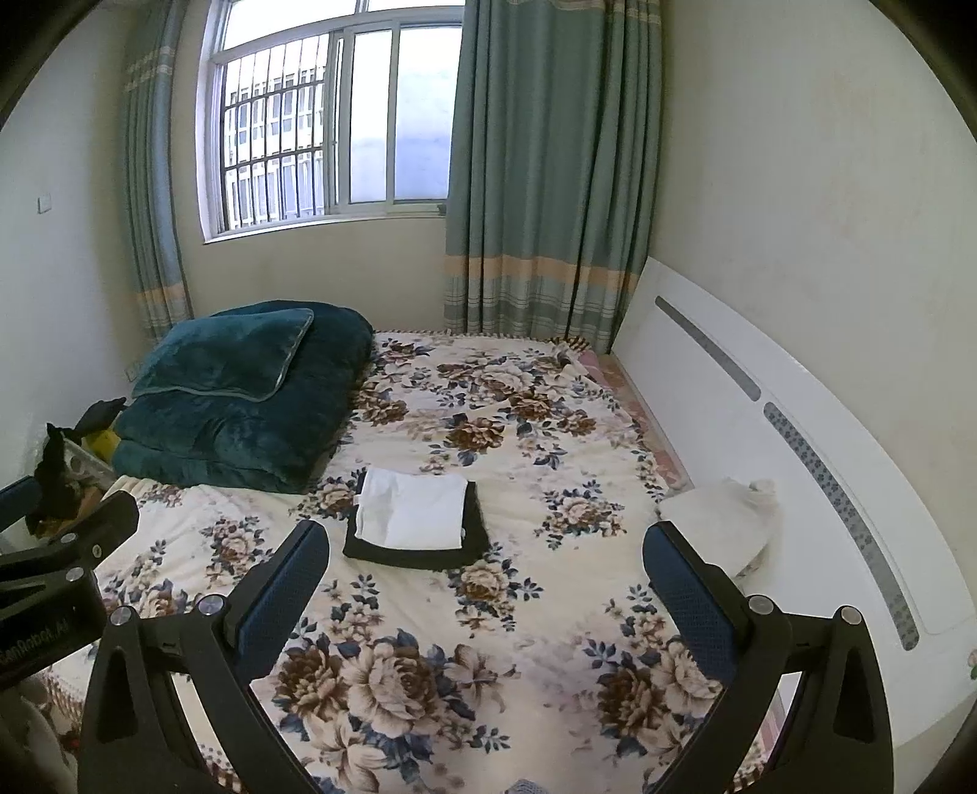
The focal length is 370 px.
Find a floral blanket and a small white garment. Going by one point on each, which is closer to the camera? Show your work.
Floral blanket: at (541, 662), depth ≈ 70.0 cm
Small white garment: at (405, 511), depth ≈ 92.4 cm
Compare the depths: 70.0 < 92.4
Closer to the camera: floral blanket
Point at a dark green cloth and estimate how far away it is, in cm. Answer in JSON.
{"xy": [225, 354], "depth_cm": 112.3}
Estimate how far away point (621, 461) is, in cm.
123.4
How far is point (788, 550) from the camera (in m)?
0.720
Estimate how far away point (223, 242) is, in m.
1.718
